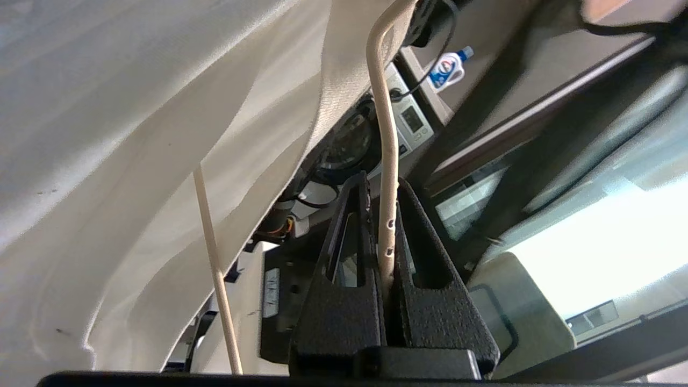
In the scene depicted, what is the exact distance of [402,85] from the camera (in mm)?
980

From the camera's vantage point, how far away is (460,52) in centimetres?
111.8
